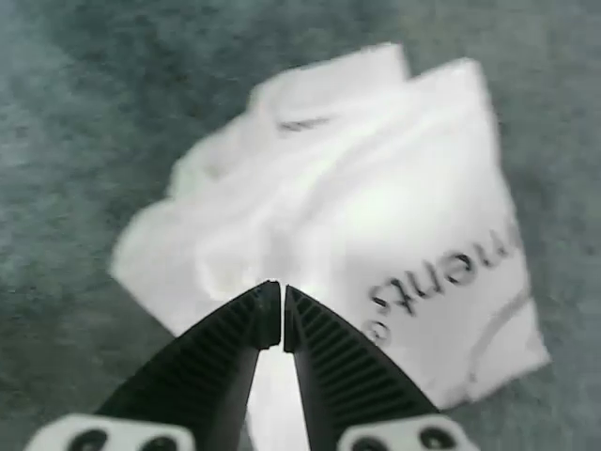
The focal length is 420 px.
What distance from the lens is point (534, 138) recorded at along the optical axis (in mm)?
190

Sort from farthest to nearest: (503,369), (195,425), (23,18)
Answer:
(503,369)
(23,18)
(195,425)

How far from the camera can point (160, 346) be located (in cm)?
20.1

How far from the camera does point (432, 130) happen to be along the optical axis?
0.180 m

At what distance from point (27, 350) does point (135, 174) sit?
0.100 meters

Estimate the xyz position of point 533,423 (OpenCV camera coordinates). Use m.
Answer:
(0.121, 0.107, 0.229)

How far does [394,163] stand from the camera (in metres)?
0.182

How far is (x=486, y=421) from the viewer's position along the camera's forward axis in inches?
8.92

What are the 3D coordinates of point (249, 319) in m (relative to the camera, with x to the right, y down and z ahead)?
(-0.016, 0.025, 0.113)

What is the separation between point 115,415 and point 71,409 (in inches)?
6.38

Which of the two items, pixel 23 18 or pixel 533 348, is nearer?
pixel 23 18

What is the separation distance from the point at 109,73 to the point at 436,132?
0.445ft

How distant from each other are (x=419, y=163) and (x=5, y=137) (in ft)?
0.563

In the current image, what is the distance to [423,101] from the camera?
0.589 ft

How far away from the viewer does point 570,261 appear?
0.207 m

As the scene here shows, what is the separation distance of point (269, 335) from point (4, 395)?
6.56 inches

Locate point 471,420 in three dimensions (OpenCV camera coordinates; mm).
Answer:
(86, 103, 226)

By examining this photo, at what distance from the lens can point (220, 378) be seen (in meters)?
0.091

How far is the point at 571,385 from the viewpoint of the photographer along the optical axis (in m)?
0.225

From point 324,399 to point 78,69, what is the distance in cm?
15.9

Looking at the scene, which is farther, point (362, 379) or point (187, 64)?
point (187, 64)

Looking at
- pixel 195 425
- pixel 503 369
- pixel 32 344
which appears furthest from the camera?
pixel 503 369

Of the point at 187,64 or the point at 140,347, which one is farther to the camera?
the point at 140,347
